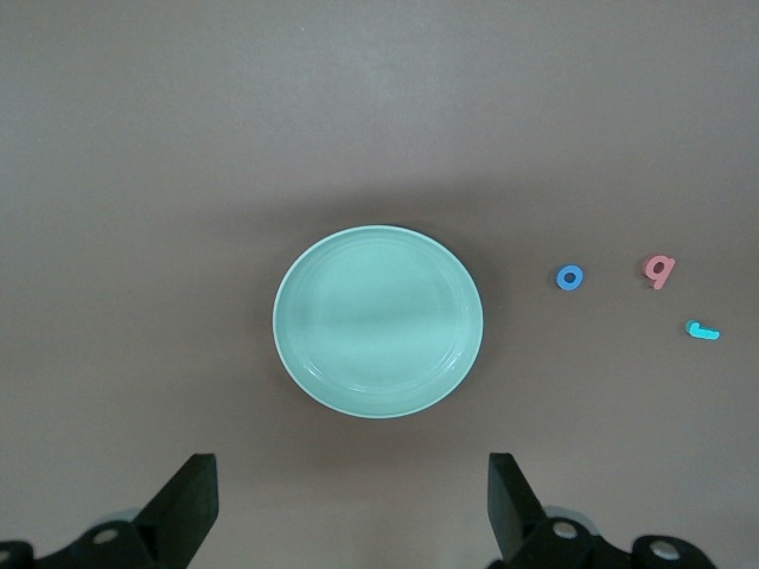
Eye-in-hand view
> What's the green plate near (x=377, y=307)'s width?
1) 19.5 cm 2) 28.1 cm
1
